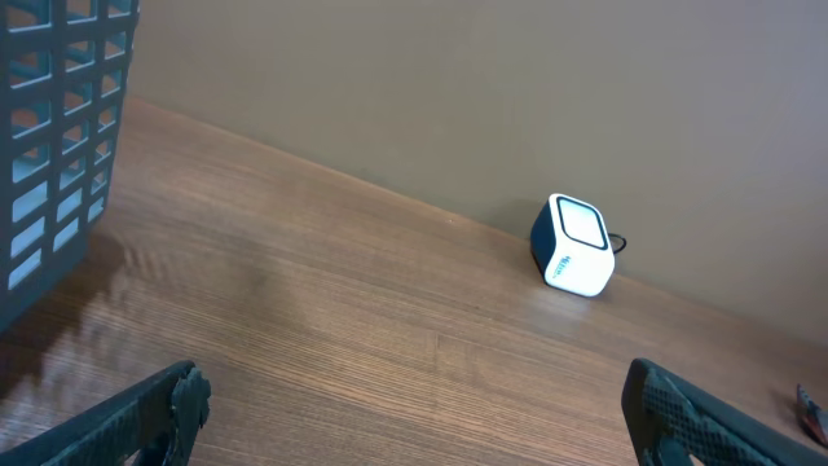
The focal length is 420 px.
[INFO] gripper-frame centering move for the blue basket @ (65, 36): left 6.2 inches; up 2.7 inches
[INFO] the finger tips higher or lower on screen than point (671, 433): higher
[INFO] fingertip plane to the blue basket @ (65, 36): 5.3 inches
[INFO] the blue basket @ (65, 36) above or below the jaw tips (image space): above
